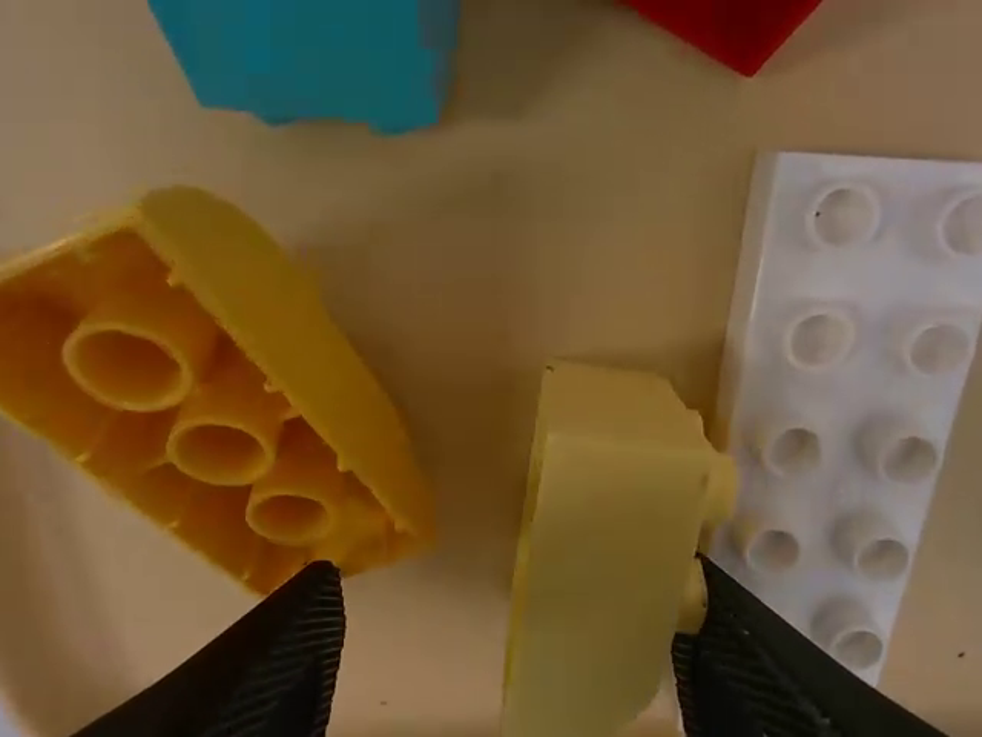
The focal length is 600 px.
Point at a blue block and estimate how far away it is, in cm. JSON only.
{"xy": [370, 62], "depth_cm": 7.0}
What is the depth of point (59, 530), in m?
0.110
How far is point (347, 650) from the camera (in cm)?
11.6
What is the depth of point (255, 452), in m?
0.080
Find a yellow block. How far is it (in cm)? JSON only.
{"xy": [169, 341], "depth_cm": 6.8}
